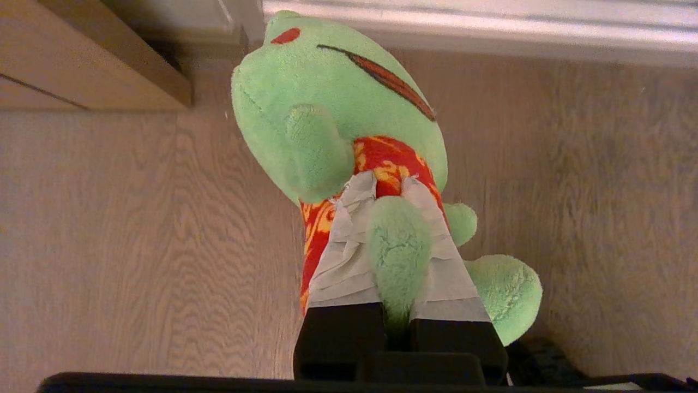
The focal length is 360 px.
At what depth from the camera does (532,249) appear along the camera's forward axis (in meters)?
0.626

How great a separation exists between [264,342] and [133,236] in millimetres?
271

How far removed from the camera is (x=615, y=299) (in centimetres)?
64.1

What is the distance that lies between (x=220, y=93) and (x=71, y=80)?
0.202 m

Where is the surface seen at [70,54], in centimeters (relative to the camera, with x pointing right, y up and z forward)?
(-27.0, 14.1, 33.7)

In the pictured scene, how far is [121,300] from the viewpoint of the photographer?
0.560 meters

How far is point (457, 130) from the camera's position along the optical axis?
2.005 ft

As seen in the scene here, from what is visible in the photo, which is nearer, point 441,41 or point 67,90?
point 67,90

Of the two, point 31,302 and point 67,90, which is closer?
point 67,90

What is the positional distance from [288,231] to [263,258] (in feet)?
0.194

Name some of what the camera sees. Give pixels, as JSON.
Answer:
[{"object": "green smiling frog", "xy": [337, 82]}]

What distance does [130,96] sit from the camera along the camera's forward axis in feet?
1.557

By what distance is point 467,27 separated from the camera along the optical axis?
1.792ft

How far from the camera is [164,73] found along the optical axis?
1.484ft

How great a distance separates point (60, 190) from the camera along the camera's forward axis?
548 millimetres

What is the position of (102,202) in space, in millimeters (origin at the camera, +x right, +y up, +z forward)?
(-392, -2, 554)

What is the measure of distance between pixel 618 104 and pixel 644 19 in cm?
13.7
